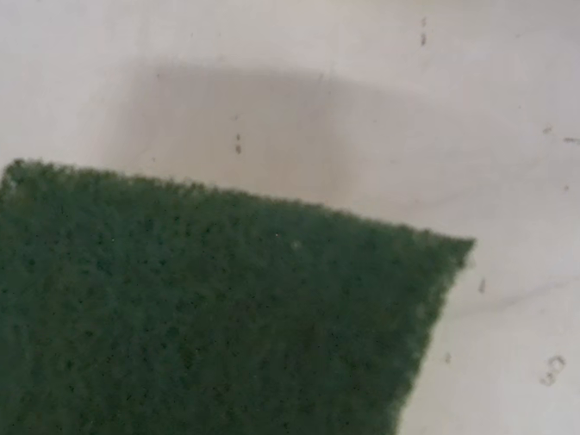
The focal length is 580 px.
1. What's the distance to the surface at [3, 124] from the camera position? In centimeters, please.
From where the picture was taken, the surface at [3, 124] is about 12.0cm away.
2. I'm wondering how far the surface at [479, 41] is from the surface at [8, 83]. In centimeters, please.
The actual distance between the surface at [8, 83] and the surface at [479, 41] is close to 9.4cm.
3. the depth at the surface at [424, 103]? In centimeters, please.
The range from the camera to the surface at [424, 103] is 12.0cm.
4. How far are the surface at [461, 62] and the surface at [424, 103] from each other? In centimeters, please.
The estimated distance from the surface at [424, 103] to the surface at [461, 62] is 0.9cm.
5. Give me the range from the camera to the surface at [461, 62]. In centimeters, please.
The surface at [461, 62] lies at roughly 12.0cm from the camera.
6. Measure the surface at [558, 344] to the surface at [371, 49], straight line. In centimeters, please.
The surface at [558, 344] and the surface at [371, 49] sit about 6.3cm from each other.
7. Check whether the distance from the camera to the surface at [371, 49] exceeds 20cm.
No.
